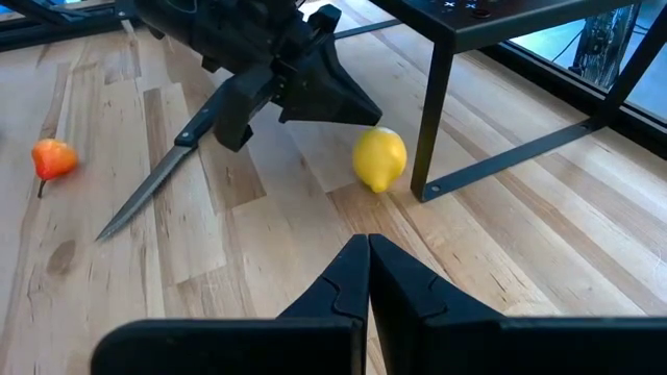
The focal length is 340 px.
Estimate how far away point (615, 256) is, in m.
0.229
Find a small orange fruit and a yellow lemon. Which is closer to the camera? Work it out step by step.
Small orange fruit: at (55, 159), depth ≈ 29.1 cm
Yellow lemon: at (377, 159), depth ≈ 26.2 cm
Comparison: 26.2 < 29.1
Closer to the camera: yellow lemon
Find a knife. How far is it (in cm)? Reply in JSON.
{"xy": [157, 181], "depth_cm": 28.9}
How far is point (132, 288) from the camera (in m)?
0.226
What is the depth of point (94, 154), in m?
0.325
